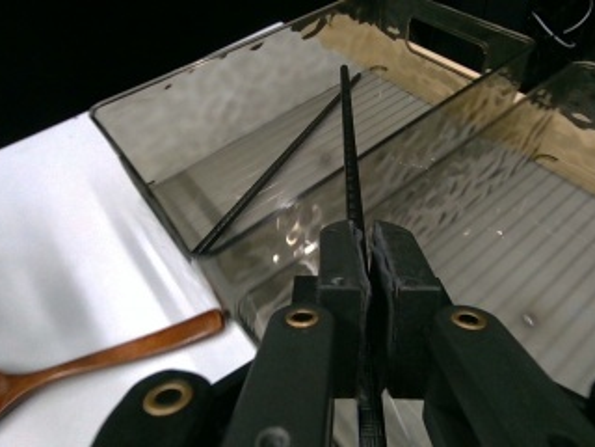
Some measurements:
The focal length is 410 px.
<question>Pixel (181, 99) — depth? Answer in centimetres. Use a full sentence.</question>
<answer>The range from the camera to pixel (181, 99) is 30.0 cm.</answer>
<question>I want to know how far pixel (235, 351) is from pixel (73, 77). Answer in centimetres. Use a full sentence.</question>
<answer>The 3D distance between pixel (235, 351) and pixel (73, 77) comes to 37.4 cm.</answer>
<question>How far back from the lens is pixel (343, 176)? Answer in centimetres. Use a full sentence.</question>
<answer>The camera is separated from pixel (343, 176) by 20.5 cm.</answer>
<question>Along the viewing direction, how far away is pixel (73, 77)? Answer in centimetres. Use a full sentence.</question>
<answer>Relative to the camera, pixel (73, 77) sits at a depth of 44.6 cm.</answer>
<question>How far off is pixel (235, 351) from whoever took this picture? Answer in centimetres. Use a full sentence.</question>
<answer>The camera is separated from pixel (235, 351) by 23.4 cm.</answer>
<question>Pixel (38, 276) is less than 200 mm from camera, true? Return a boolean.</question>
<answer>False</answer>
